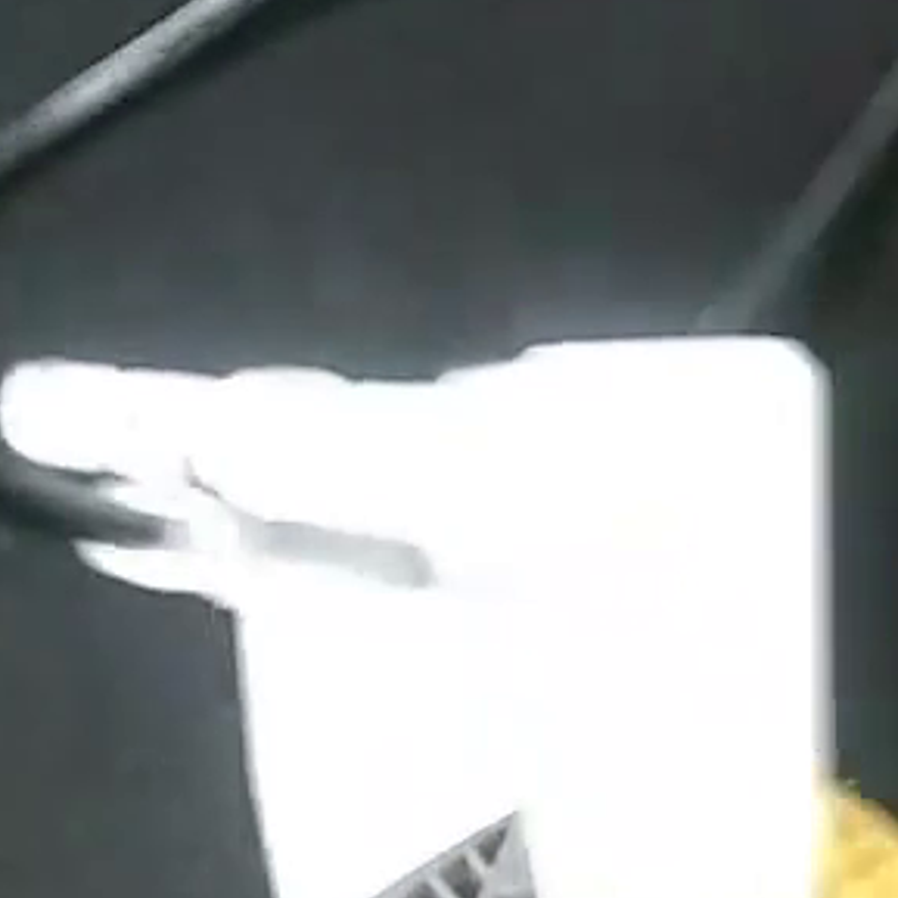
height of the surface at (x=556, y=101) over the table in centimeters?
0.0
